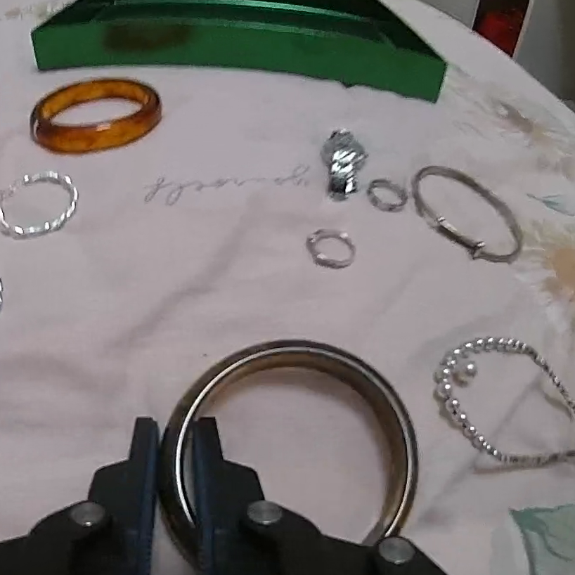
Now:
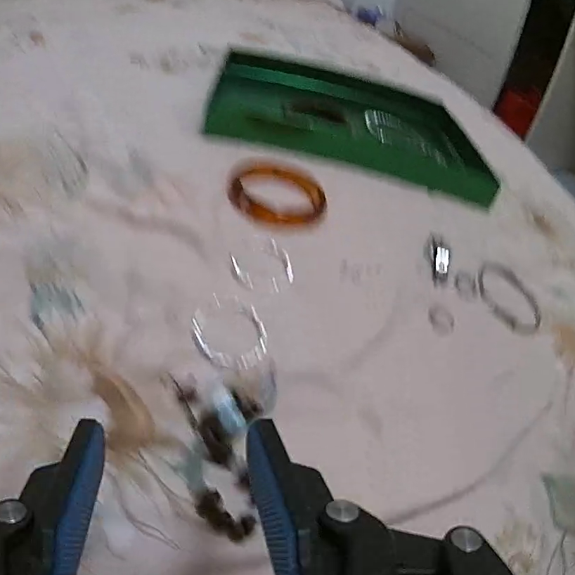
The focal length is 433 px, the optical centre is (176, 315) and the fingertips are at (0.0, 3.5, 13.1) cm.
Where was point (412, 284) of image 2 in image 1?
[286, 200]
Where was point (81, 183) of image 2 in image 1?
out of view
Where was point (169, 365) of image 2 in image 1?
out of view
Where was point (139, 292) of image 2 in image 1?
out of view
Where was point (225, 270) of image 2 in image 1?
out of view
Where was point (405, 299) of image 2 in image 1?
[267, 223]
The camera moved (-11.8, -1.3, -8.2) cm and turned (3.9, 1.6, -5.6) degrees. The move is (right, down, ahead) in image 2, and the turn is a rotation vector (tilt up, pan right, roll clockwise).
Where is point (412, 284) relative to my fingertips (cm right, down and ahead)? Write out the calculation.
Same point in image 1: (286, 200)
Lens distortion: too large to triangulate
Depth by eye: about 26.9 cm
Right of the camera: about 16.5 cm
Down from the camera: about -2.2 cm
From the fingertips = (right, down, depth) - fingertips = (16.5, -2.2, 26.9) - (0.0, 3.5, 13.1) = (16.5, -5.7, 13.8) cm
Between the fingers? no
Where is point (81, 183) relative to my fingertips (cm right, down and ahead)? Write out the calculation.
Same point in image 1: out of view, so can't triangulate
Depth by eye: about 30.5 cm
Right of the camera: about -7.1 cm
Down from the camera: about -9.7 cm
From the fingertips = (right, down, depth) - fingertips = (-7.1, -9.7, 30.5) - (0.0, 3.5, 13.1) = (-7.1, -13.2, 17.4) cm
Between the fingers? no
